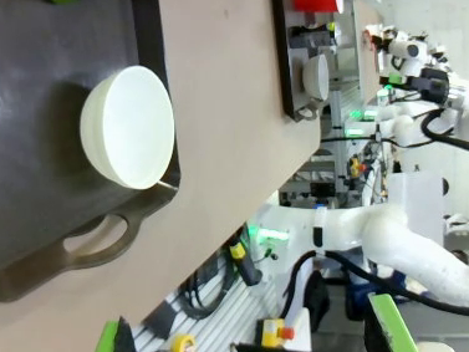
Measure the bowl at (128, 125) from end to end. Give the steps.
True size ~ 10.7 cm
Edge pixels: (127, 67), (127, 188)
Size in pixels = 188 - 67 = 121 px
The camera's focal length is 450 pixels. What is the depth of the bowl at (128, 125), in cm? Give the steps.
Distance = focal length * true size / size in pixels = 450 * 10.7 / 121 = 39.8 cm
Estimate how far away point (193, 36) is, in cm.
62.6
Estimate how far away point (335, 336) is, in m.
4.05
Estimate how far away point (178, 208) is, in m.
0.58
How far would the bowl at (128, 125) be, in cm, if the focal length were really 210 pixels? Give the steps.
Distance = focal length * true size / size in pixels = 210 * 10.7 / 121 = 18.6 cm
